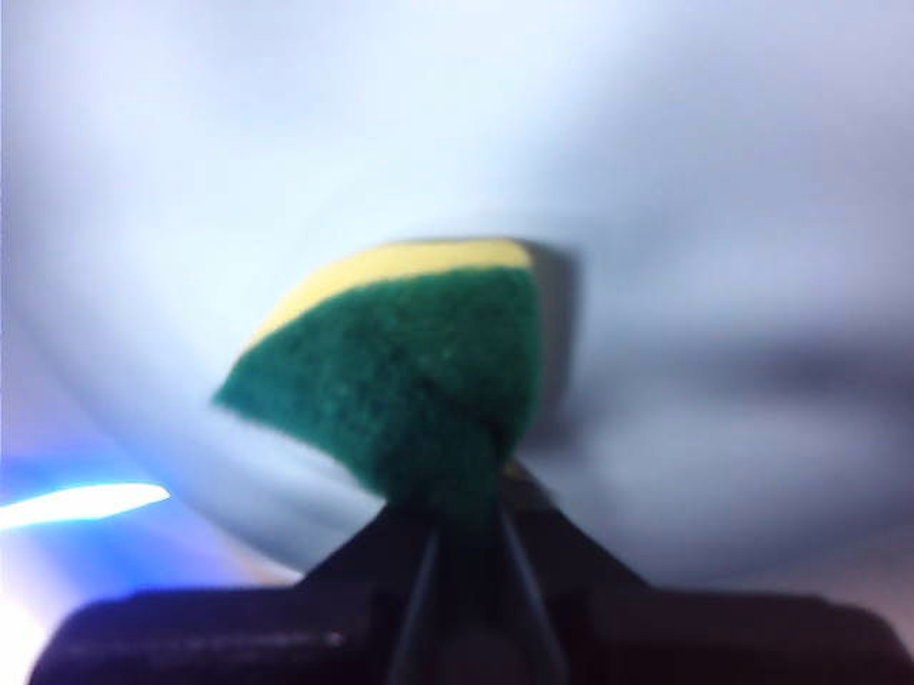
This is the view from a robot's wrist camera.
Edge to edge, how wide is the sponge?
2.1 inches

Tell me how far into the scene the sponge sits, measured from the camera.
4.7 inches

